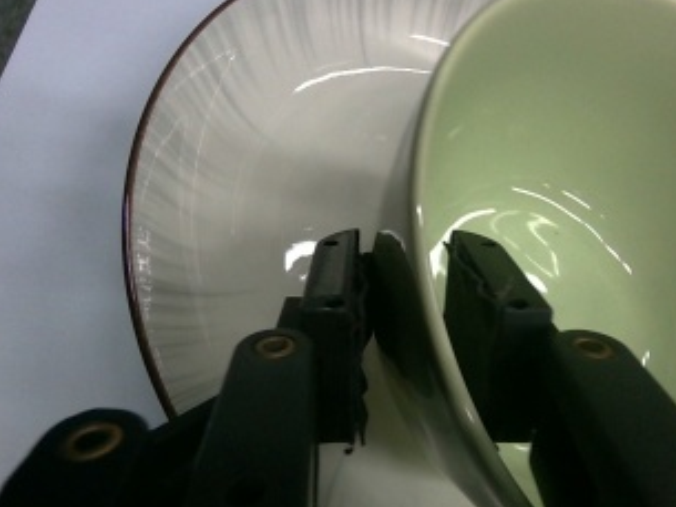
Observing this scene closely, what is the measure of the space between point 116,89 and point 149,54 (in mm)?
16

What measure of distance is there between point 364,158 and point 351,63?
0.032 meters

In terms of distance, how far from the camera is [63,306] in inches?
4.59

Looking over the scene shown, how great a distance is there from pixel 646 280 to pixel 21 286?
18.6 cm

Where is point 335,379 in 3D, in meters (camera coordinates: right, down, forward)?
(0.000, 0.019, 0.074)

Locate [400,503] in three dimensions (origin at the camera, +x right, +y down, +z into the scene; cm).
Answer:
(1.5, 6.0, 11.3)

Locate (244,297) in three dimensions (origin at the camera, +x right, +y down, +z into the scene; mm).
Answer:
(-23, 11, 120)

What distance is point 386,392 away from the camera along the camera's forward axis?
12.2 cm

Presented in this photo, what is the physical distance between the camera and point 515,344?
0.072 meters

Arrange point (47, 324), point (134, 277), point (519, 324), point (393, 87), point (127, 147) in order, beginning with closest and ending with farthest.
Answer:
1. point (519, 324)
2. point (134, 277)
3. point (47, 324)
4. point (127, 147)
5. point (393, 87)

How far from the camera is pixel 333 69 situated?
151mm

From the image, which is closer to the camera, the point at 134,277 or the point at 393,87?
the point at 134,277

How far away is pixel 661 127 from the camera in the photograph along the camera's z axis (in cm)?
13.8

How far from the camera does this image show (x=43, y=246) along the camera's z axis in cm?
12.0

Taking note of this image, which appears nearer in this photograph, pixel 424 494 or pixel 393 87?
pixel 424 494

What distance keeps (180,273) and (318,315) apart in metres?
0.047

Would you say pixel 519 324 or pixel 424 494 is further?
pixel 424 494

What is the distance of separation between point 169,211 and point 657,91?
5.24 inches

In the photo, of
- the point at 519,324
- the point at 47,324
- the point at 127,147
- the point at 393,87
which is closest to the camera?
the point at 519,324

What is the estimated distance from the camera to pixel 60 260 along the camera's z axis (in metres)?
0.120

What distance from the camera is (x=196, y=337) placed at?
0.342 ft

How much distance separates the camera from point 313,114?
146mm
